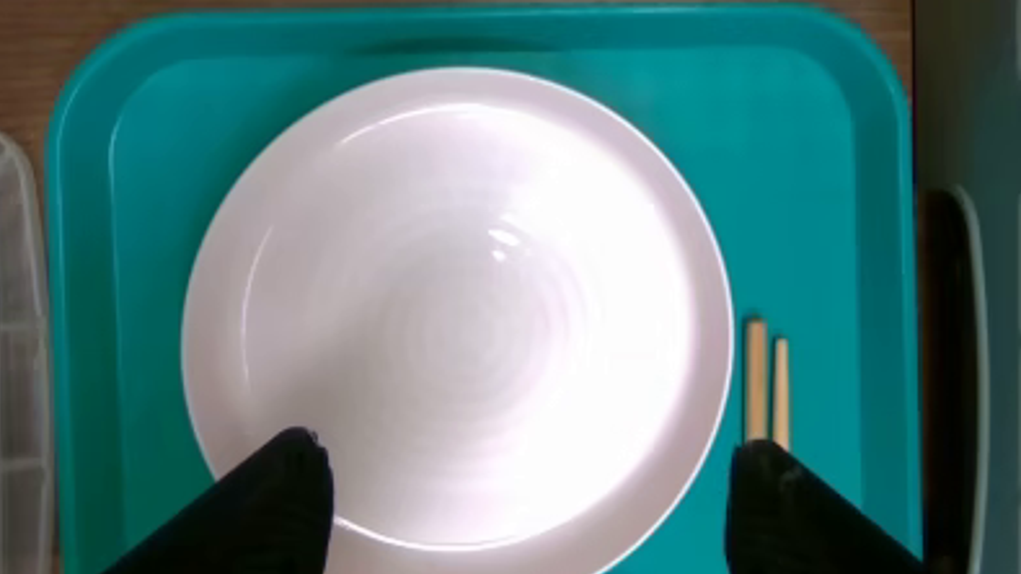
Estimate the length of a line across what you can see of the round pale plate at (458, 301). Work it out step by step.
Real size ≈ 18.5 cm
Edges: (268, 147), (656, 527)
Size in pixels = √((656 − 268)² + (527 − 147)²) = 543 px
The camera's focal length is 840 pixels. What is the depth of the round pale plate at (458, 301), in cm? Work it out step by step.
Depth = focal length × real size ÷ size in pixels = 840 × 18.5 ÷ 543 = 28.6 cm
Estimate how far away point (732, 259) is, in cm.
31.4
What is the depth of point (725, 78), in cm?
31.4
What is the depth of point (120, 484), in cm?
28.9
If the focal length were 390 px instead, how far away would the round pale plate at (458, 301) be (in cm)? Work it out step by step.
Depth = focal length × real size ÷ size in pixels = 390 × 18.5 ÷ 543 = 13.3 cm
